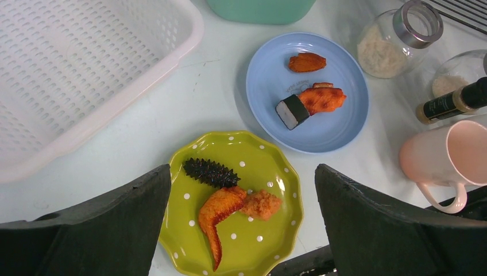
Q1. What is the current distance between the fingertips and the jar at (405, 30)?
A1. Looks like 339 mm.

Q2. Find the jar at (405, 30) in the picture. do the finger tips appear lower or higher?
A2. The finger tips are lower in the picture.

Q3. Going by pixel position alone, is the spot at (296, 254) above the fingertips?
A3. No.

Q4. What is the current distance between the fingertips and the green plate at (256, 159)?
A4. Looks like 202 mm.

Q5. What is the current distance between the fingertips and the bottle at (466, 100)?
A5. Looks like 387 mm.

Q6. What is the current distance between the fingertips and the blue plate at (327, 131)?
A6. Looks like 270 mm.

